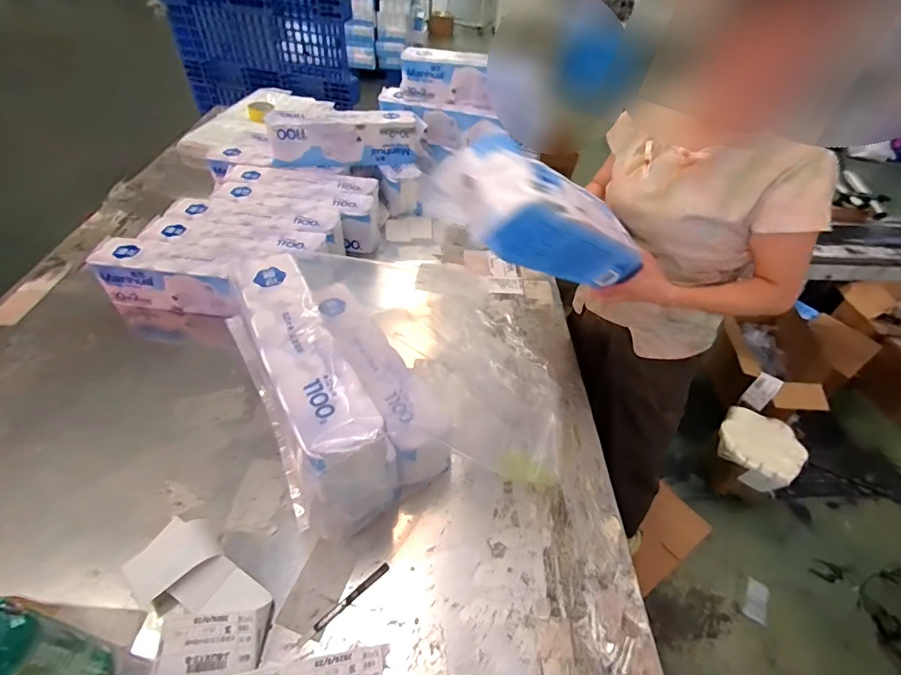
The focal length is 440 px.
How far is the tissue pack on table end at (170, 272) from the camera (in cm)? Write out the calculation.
Opposite edges: (88, 266), (232, 284)
Physical span across the line of sight ~ 35.0 cm
Span in the image = sqrt((232 - 88)**2 + (284 - 266)**2) = 145 px
Distance from the camera = focal length * physical span / span in the image = 440 * 35.0 / 145 = 106.2 cm
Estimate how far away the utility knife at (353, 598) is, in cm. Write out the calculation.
Opposite edges: (313, 631), (389, 564)
Physical span across the line of sight ~ 15.3 cm
Span in the image = sqrt((389 - 313)**2 + (631 - 564)**2) = 101 px
Distance from the camera = focal length * physical span / span in the image = 440 * 15.3 / 101 = 66.7 cm
